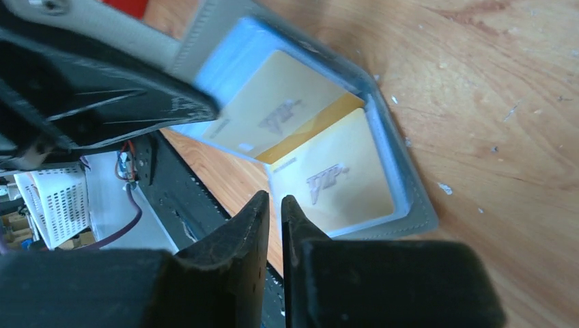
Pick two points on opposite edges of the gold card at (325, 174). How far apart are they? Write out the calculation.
Physical span ~ 5.3 cm
Edge pixels: (313, 137), (343, 227)
Apparent span = sqrt((343 - 313)**2 + (227 - 137)**2) = 95 px
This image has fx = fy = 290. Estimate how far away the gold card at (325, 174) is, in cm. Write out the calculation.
Distance from the camera = focal length * physical span / apparent span = 290 * 5.3 / 95 = 16.2 cm
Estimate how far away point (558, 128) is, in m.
0.100
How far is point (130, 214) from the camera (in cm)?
51.3
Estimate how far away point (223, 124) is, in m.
0.164
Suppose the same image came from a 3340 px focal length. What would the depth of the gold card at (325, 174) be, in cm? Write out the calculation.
Distance from the camera = focal length * physical span / apparent span = 3340 * 5.3 / 95 = 186.3 cm
